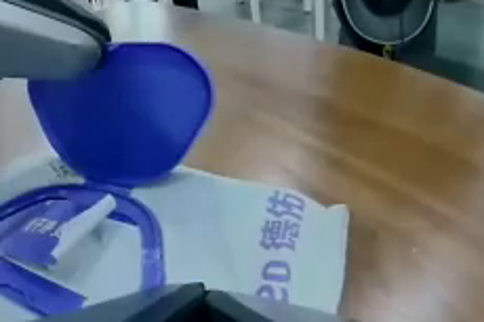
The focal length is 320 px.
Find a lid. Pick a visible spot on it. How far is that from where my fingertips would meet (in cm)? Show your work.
Where the fingertips would meet: at (193, 282), depth ≈ 10.7 cm
Lid: at (123, 104), depth ≈ 15.7 cm
Forward = object depth − fingertip depth = 15.7 − 10.7 = 5.0 cm
Right of the fingertips ≈ -3.9 cm
Down from the fingertips ≈ -6.8 cm
Straight-line distance = √(forward² + right² + down²) = √(5.0² + (-3.9)² + (-6.8)²) = 9.3 cm
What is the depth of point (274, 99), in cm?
26.9
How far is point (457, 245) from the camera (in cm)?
12.8
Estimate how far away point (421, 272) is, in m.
0.12
